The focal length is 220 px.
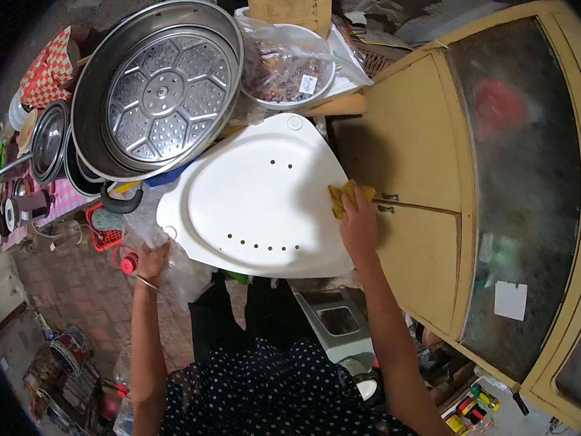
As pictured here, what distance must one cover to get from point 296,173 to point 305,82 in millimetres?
202

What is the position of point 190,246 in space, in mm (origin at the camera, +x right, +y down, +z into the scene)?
(-210, 58, 432)

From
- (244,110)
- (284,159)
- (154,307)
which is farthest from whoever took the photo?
(284,159)

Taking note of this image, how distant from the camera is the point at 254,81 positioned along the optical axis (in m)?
0.382

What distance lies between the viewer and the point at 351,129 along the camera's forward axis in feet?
2.961

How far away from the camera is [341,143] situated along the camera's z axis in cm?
98.8

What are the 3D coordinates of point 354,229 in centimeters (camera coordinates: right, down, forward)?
(12.2, 2.1, 41.5)

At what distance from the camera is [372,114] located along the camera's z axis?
29.78 inches

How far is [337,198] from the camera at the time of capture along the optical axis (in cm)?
48.4

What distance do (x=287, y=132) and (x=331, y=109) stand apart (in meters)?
0.214

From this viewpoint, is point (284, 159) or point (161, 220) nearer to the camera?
point (161, 220)

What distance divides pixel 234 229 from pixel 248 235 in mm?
33

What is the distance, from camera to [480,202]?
0.377 meters

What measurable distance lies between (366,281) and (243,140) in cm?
36.4

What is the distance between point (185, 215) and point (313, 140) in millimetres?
312

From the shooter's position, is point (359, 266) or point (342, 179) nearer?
point (359, 266)

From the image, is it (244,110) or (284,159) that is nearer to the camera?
(244,110)

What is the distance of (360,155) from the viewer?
2.877 feet

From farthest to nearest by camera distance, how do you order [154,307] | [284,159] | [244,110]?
[284,159], [244,110], [154,307]

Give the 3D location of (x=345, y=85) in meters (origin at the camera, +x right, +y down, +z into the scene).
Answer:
(0.122, -0.318, 0.451)

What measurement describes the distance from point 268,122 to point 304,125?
0.074 m

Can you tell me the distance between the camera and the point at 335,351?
2.666ft

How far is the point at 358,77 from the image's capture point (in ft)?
1.250
